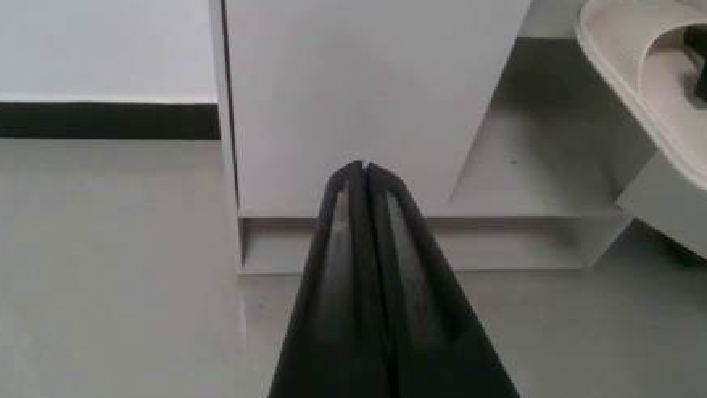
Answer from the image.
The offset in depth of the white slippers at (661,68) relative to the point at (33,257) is -11 inches.
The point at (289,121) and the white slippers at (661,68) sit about 12 inches from each other.
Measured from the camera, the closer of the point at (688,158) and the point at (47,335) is the point at (688,158).
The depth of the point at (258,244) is 29 inches.
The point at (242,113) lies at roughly 19 inches from the camera.
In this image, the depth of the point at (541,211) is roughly 27 inches.
